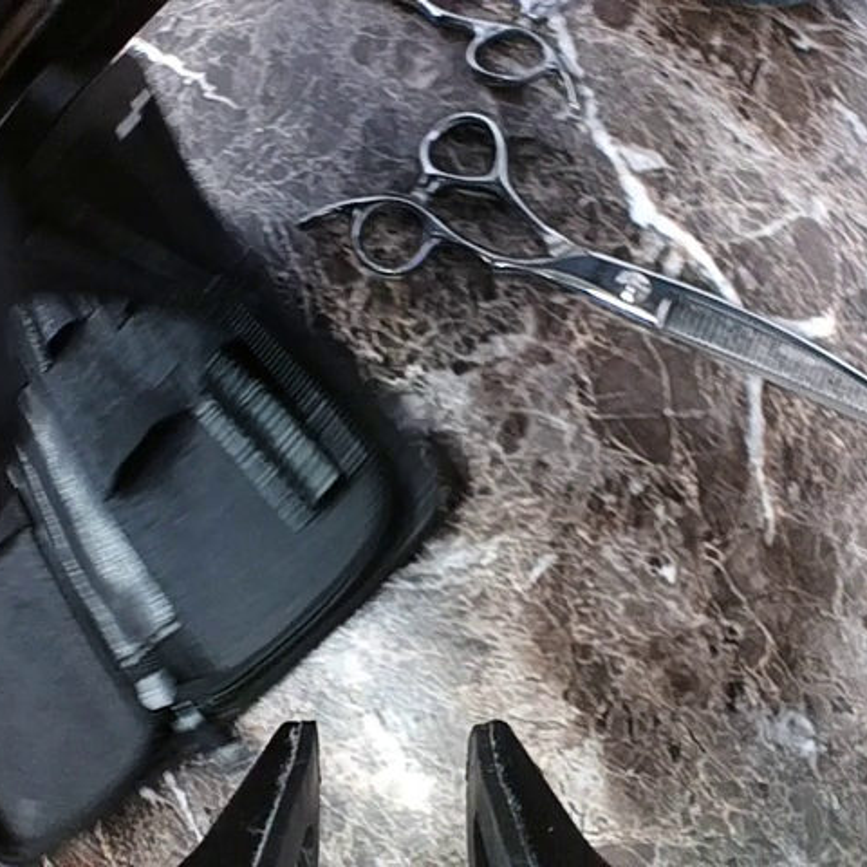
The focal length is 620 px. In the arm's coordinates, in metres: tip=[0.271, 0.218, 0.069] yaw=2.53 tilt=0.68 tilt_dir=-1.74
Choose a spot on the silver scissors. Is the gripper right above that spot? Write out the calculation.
Silver scissors: at (663, 306)
Where the gripper would land: (471, 674)
Error right in the image ≈ 0.053 m
Error up in the image ≈ 0.091 m
Image right, in the arm's axes = (cos(yaw), sin(yaw)) = (cos(2.53), sin(2.53)) = (-0.819, 0.574)
Image up, in the arm's axes = (-sin(yaw), cos(yaw)) = (-0.574, -0.819)
Move = error right * image right + error up * image up = 0.053 * (-0.819, 0.574) + 0.091 * (-0.574, -0.819) = (-0.096, -0.044) m
Goal = tip + move = (0.271, 0.218) + (-0.096, -0.044) = (0.175, 0.174) m
Length of the move = sqrt((-0.096)^2 + (-0.044)^2) = 0.106 m
Lined up (within 0.02 m)? 0.106 >= 0.02, so no
